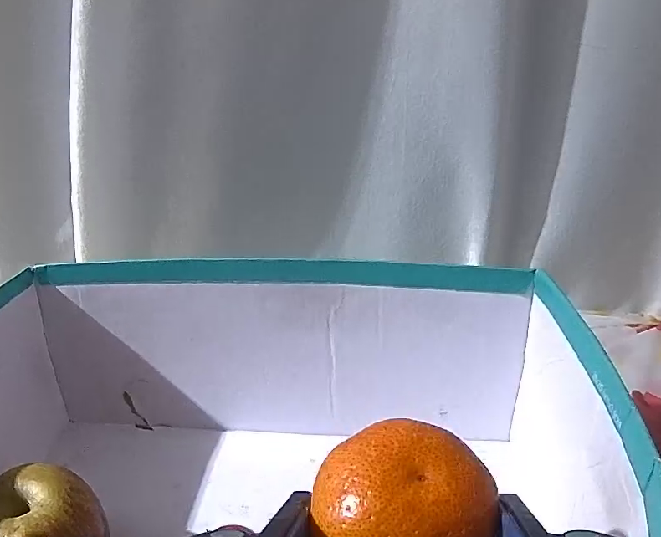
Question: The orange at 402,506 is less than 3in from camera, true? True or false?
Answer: False.

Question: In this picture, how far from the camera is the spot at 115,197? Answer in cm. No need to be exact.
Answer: About 44cm.

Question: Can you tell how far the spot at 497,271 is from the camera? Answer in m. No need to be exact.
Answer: About 0.31m.

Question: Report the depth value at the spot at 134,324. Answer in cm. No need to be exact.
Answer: About 34cm.

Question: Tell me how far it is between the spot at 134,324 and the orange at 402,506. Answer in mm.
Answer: About 259mm.

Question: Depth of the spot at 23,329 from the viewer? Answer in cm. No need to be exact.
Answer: About 33cm.

